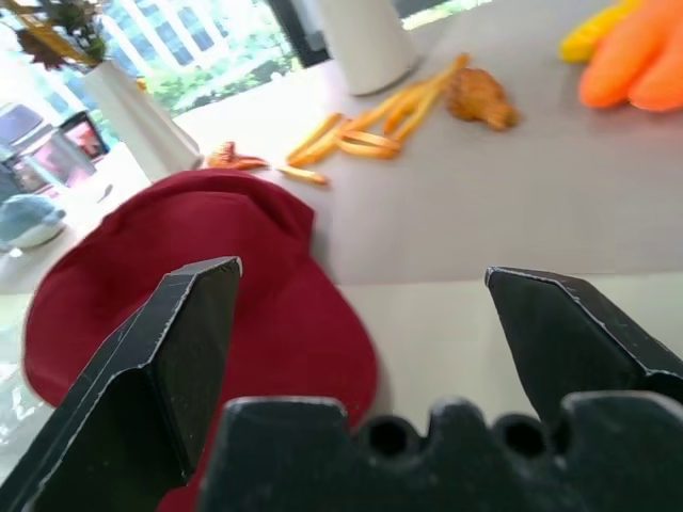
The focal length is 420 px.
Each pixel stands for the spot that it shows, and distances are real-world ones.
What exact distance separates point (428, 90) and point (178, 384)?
309mm

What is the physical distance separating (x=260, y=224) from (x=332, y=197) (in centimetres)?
5.2

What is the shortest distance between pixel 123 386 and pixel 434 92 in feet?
1.021

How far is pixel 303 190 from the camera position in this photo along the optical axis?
1.004 feet

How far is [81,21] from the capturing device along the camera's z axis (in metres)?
0.443

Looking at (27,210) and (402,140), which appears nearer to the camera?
(402,140)

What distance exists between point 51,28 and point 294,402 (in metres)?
0.527

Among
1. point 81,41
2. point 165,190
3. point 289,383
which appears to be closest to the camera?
point 289,383

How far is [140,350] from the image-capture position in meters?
0.060

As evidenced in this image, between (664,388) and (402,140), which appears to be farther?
(402,140)

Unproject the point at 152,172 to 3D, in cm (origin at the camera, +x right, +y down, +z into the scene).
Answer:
(-22.3, -10.0, 50.8)

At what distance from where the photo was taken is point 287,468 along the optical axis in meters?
0.048

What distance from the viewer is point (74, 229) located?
530 mm

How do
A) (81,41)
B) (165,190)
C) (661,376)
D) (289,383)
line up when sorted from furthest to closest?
(81,41) > (165,190) > (289,383) > (661,376)

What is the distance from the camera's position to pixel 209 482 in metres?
0.046

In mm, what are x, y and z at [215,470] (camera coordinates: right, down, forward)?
(-14, 24, 47)

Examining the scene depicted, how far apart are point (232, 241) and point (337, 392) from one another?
0.116m

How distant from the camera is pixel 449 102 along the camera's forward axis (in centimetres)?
28.6

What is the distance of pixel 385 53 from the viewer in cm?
38.2

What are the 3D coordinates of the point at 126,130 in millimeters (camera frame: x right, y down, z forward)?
(-251, -149, 502)

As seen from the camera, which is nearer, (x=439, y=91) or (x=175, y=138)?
(x=439, y=91)

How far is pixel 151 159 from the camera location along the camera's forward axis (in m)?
0.508

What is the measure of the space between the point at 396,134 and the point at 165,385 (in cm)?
26.8
